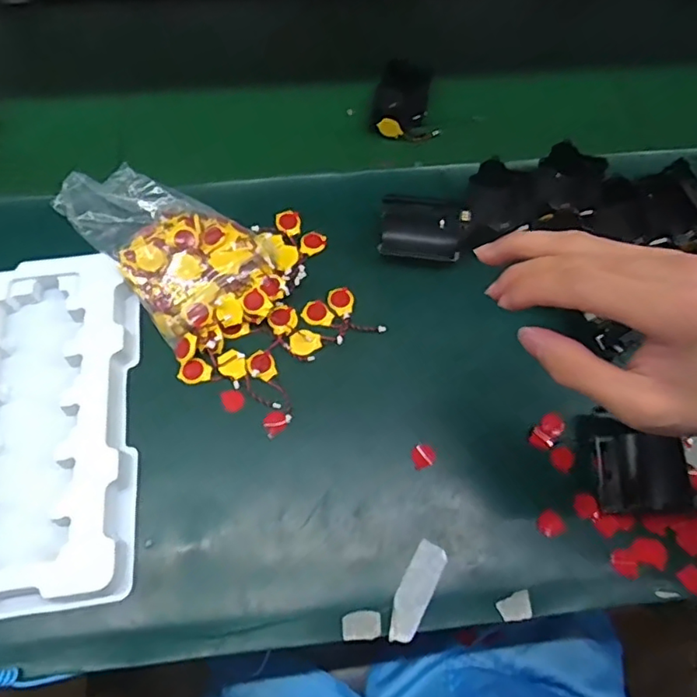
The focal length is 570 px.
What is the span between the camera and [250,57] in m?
1.268

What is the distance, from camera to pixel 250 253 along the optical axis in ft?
1.452

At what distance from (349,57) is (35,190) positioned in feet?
3.125

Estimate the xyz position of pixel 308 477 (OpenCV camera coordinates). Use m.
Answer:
(-0.028, 0.088, 0.402)

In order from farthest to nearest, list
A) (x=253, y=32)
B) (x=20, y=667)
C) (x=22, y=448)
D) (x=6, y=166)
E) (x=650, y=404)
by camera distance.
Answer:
1. (x=253, y=32)
2. (x=6, y=166)
3. (x=22, y=448)
4. (x=20, y=667)
5. (x=650, y=404)

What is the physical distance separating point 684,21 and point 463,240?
2.538 feet

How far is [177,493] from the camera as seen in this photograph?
0.401 m

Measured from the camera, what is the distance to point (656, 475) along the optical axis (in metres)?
0.385

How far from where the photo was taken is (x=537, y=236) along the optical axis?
301 millimetres

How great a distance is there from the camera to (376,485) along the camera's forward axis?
40.3 centimetres

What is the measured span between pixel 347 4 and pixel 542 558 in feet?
3.747

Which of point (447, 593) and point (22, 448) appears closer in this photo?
point (447, 593)

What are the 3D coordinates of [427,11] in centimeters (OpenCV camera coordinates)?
(16.0, -68.4, 111.9)

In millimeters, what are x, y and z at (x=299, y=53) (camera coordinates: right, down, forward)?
(-108, -656, 1233)

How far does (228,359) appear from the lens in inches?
16.92

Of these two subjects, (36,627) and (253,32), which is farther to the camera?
(253,32)

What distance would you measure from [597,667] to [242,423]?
370mm

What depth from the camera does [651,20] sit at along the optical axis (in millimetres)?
922

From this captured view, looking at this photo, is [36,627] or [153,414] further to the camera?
[153,414]

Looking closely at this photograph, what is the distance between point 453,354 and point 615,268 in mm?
181

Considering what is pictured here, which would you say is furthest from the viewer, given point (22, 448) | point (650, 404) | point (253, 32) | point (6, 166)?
point (253, 32)

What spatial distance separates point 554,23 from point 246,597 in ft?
3.603

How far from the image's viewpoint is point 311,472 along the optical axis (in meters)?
0.404
